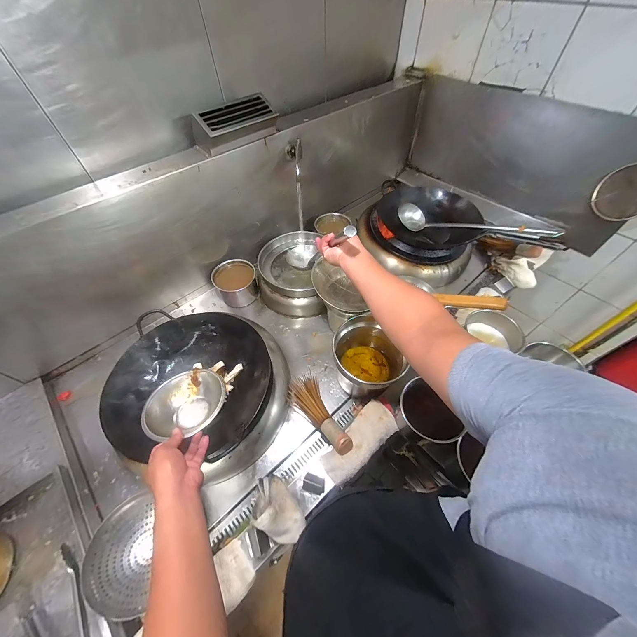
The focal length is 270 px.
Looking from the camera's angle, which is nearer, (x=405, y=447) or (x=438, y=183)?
(x=405, y=447)

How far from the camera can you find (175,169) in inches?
33.20

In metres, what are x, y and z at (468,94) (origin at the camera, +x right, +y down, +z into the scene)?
(0.691, -1.032, 1.238)

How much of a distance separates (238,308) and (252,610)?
1203mm

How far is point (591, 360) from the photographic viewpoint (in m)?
1.451

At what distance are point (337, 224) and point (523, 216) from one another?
945mm

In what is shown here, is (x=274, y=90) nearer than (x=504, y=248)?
Yes

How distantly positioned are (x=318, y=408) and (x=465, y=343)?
568 mm

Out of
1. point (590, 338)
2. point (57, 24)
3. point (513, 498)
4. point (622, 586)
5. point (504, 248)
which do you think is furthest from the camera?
point (590, 338)

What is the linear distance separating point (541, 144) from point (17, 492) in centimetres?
223.8

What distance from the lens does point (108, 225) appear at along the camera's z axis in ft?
2.727

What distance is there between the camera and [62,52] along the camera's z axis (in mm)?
657

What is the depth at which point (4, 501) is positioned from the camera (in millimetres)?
716

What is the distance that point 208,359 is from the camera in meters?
0.872

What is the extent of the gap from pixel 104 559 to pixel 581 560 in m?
0.910

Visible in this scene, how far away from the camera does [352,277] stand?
0.585 metres

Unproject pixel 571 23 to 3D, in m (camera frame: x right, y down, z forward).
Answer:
(0.855, -0.998, 0.911)

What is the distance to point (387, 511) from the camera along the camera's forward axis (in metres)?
0.332

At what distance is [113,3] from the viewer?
66.2cm

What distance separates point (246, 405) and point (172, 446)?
1.022 ft

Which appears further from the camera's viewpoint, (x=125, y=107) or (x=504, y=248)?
(x=504, y=248)

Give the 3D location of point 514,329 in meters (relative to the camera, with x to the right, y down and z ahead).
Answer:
(0.647, 0.036, 0.891)

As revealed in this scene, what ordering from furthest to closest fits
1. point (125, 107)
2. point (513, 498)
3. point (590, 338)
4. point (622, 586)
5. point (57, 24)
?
1. point (590, 338)
2. point (125, 107)
3. point (57, 24)
4. point (513, 498)
5. point (622, 586)
